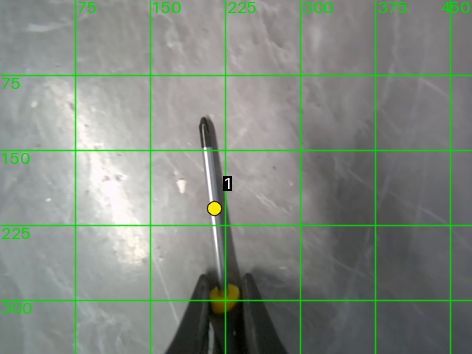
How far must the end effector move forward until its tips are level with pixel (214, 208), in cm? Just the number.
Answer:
1.3
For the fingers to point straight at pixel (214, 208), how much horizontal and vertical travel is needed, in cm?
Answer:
0.1 to the left, then 3.2 up
